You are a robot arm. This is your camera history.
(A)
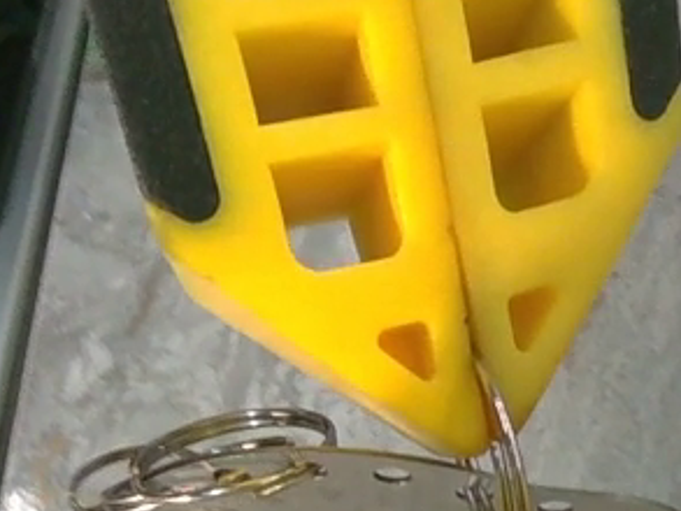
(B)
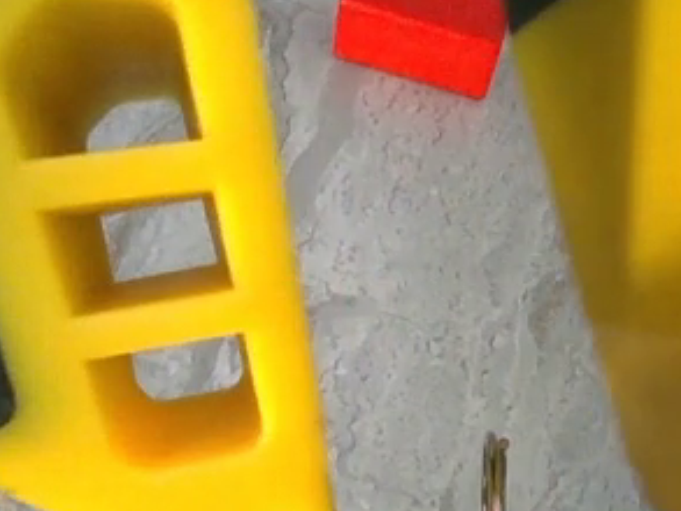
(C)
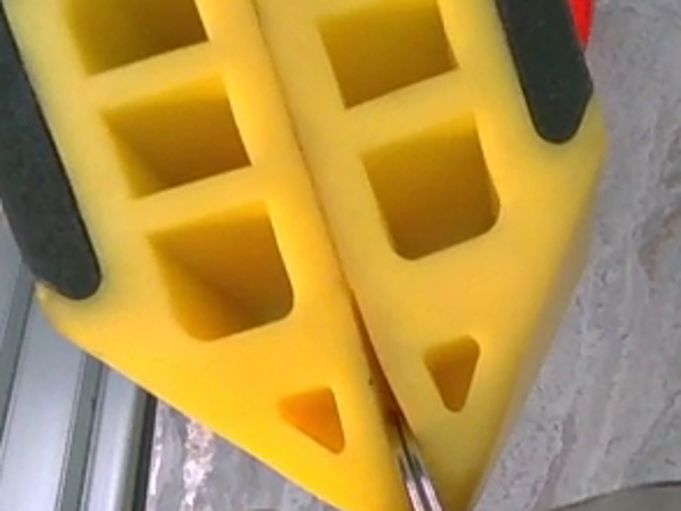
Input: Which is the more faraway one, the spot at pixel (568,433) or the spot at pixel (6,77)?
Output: the spot at pixel (568,433)
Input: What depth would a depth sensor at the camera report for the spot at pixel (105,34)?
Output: 8.5 cm
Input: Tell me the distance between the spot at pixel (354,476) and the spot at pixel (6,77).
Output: 4.5 cm
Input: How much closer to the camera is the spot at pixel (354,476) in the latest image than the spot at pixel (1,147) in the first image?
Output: 24.9 cm
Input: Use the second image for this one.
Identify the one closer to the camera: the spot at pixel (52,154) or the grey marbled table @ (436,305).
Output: the spot at pixel (52,154)
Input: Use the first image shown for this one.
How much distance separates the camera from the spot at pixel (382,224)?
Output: 8.7 cm
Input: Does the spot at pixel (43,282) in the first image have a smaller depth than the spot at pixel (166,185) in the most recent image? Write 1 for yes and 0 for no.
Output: 0
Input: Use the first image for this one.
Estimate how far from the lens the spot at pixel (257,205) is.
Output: 7.9 cm
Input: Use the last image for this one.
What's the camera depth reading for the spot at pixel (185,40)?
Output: 8.9 cm
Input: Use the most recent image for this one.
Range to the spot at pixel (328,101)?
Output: 7.8 cm
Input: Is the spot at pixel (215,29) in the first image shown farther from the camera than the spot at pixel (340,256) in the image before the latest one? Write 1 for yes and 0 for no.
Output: 0
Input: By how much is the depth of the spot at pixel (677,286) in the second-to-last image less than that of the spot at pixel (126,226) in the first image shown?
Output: 23.7 cm
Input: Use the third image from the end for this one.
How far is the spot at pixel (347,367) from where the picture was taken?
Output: 8.4 cm
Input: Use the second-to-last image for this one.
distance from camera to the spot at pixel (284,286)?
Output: 6.4 cm
